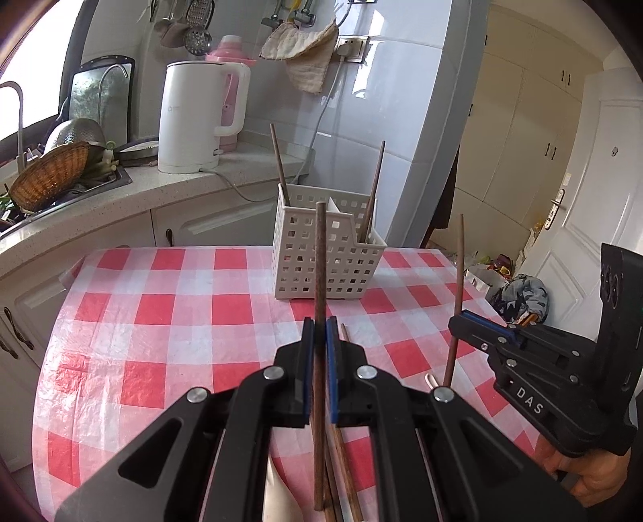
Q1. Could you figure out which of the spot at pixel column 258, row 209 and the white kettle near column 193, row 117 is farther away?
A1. It's the spot at pixel column 258, row 209.

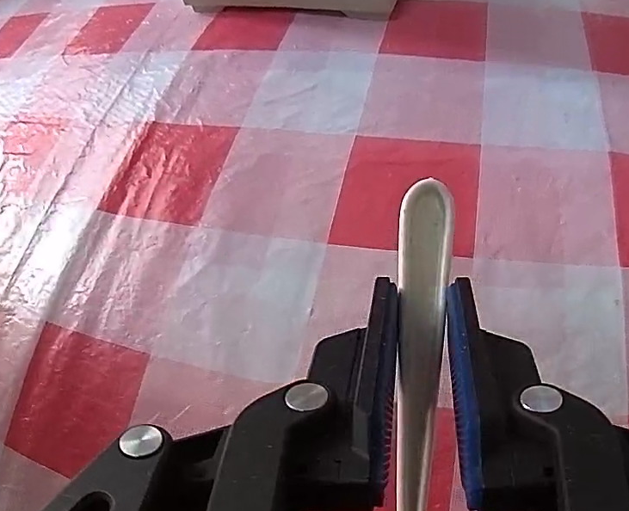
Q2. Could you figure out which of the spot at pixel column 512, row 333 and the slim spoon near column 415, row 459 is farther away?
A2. It's the spot at pixel column 512, row 333.

